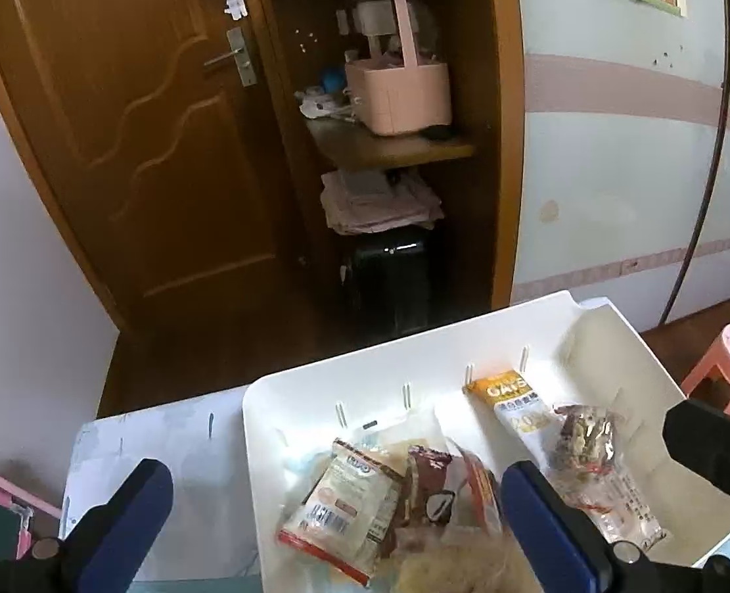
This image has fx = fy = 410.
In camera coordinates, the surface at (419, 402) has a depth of 14 in.
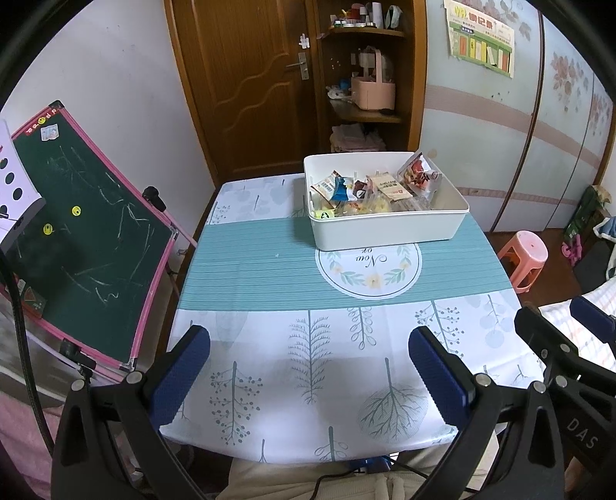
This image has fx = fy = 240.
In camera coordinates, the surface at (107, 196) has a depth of 19 in.
